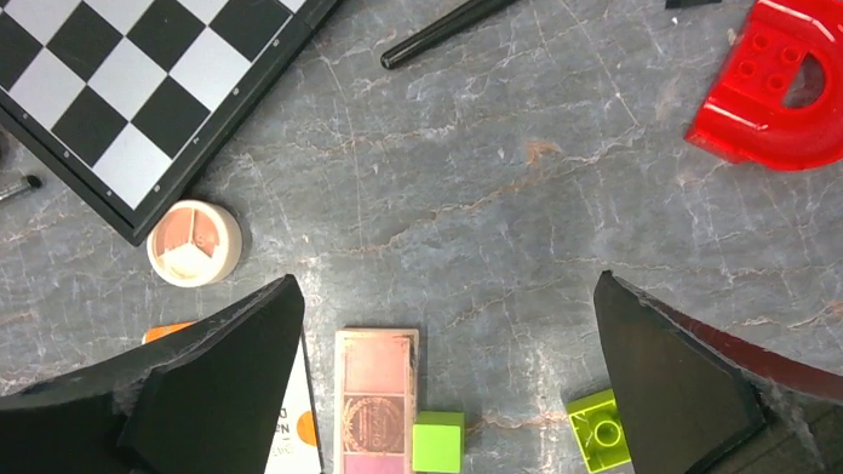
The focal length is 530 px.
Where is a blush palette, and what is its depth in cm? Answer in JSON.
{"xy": [376, 435], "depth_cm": 28.7}
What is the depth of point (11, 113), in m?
0.30
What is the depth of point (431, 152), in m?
0.30
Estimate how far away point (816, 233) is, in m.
0.28
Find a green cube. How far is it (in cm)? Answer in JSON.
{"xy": [437, 441], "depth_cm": 26.8}
